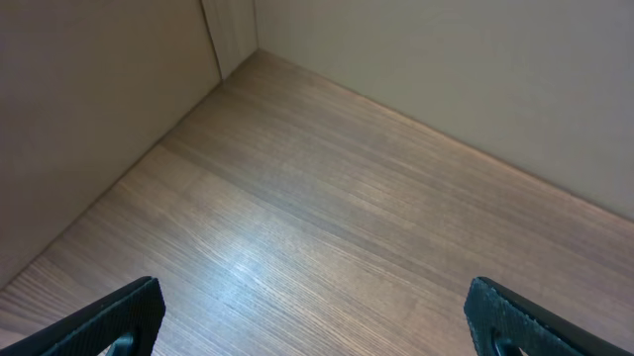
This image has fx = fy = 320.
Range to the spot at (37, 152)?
Its depth is about 37.6 cm.
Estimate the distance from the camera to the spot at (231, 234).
46.5 cm from the camera.
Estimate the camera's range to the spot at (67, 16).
33.9 cm from the camera.
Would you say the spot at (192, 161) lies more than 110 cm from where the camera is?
no
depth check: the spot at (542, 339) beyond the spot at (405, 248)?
no
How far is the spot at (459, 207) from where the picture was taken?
It's roughly 49.5 cm from the lens.
